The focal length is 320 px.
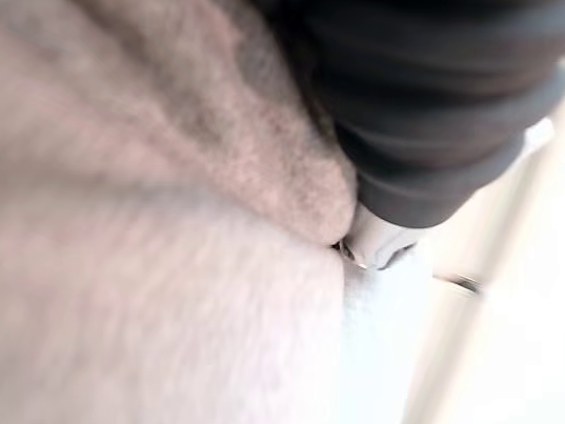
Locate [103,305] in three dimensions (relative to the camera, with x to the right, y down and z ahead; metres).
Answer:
(-0.034, 0.018, 0.060)

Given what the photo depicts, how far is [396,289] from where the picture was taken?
102 millimetres

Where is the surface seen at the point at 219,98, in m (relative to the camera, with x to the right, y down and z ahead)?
(-0.012, -0.022, 0.063)

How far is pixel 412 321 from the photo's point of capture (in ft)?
0.36

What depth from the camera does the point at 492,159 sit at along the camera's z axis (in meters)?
0.07

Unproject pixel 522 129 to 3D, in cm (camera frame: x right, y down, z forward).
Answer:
(4.7, -1.6, 6.3)

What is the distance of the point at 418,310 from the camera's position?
114mm

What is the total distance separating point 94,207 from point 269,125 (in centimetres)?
4.0

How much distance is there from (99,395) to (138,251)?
27 mm

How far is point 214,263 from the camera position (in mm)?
81

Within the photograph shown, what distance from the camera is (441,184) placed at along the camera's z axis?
0.07 metres

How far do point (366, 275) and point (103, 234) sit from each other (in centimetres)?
7.6

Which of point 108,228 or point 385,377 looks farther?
point 385,377

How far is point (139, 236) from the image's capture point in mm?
67

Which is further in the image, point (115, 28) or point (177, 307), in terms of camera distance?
point (177, 307)

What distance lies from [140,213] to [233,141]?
2.5 cm

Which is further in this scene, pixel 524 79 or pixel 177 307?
pixel 177 307

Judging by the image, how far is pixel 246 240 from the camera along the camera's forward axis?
0.08m

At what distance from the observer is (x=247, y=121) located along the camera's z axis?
0.07 meters

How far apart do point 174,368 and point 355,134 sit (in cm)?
7.0
